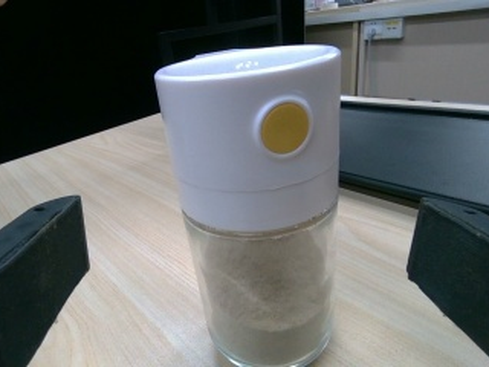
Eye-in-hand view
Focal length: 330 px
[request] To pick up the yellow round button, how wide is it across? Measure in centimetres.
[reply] approximately 1.3 cm
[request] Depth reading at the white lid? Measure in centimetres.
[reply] approximately 8.1 cm
